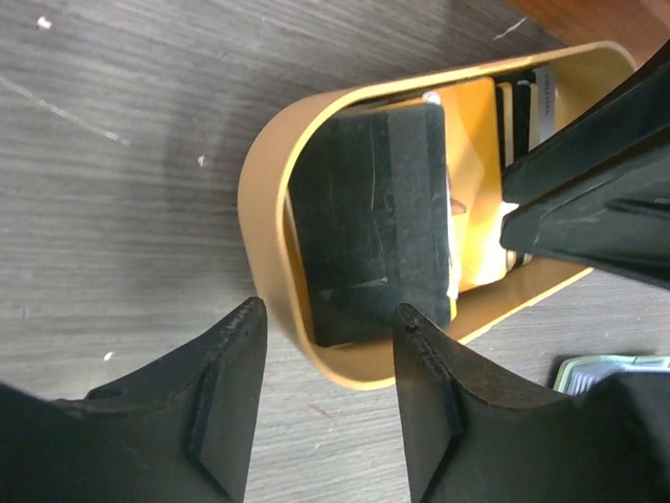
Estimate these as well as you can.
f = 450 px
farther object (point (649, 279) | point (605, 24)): point (605, 24)
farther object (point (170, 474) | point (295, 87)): point (295, 87)
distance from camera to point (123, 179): 5.6 in
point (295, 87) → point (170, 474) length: 5.4 in
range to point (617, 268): 5.9 in
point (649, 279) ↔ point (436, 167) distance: 3.1 in
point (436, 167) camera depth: 6.1 in
